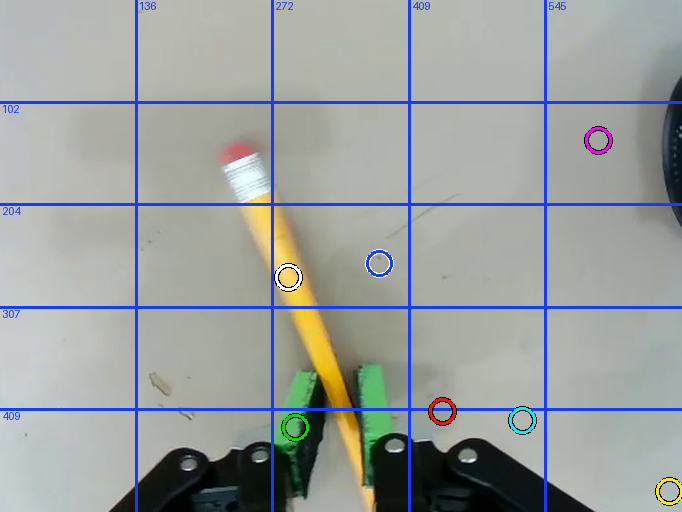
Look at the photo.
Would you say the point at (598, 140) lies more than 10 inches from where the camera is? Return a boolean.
False
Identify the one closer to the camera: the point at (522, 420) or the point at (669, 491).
point at (522, 420)
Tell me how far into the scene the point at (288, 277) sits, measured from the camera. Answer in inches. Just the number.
5.6
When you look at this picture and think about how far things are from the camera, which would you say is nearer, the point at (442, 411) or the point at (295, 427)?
point at (295, 427)
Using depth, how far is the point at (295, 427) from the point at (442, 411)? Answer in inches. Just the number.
2.8
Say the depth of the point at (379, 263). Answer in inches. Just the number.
5.9
